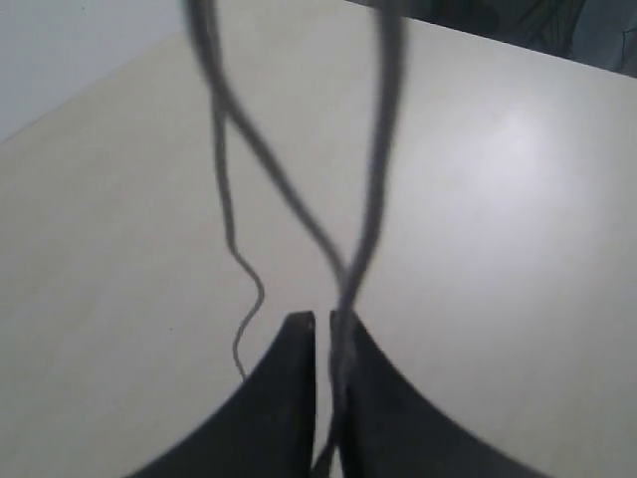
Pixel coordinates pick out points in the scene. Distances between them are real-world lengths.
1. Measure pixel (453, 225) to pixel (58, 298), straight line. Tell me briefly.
Best guess: 32.0 cm.
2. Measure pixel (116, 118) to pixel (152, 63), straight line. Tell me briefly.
Best guess: 11.1 cm.
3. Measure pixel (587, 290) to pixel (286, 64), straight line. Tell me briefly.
Best guess: 40.9 cm.
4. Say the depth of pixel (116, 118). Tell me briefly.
Somewhere near 50.8 cm.
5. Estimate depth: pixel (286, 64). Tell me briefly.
Estimated at 60.1 cm.
